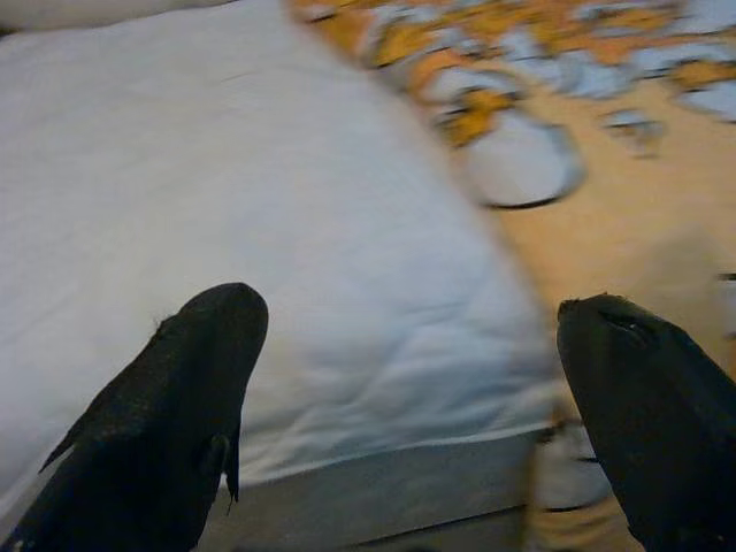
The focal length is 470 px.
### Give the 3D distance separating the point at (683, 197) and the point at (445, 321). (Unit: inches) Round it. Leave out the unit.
10

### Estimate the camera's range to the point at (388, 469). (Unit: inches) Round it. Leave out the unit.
16

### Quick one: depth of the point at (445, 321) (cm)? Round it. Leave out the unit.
38

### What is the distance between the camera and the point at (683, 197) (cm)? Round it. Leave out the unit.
41

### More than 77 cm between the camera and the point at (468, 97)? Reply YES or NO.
NO

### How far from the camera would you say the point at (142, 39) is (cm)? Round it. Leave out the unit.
91

